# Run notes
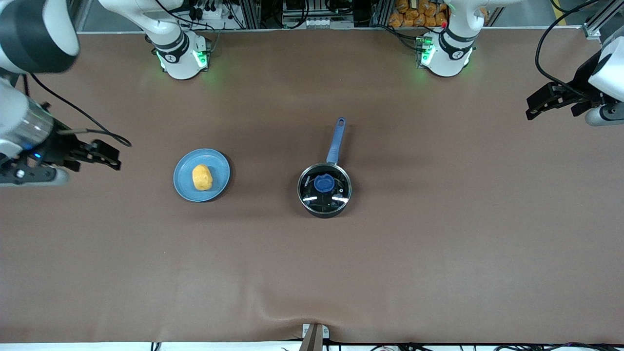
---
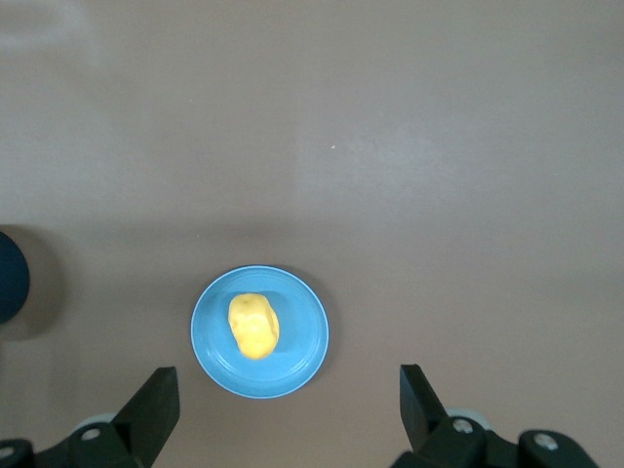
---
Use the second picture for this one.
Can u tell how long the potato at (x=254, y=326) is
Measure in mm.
Approximately 89 mm.
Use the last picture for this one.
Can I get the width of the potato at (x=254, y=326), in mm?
Approximately 62 mm.
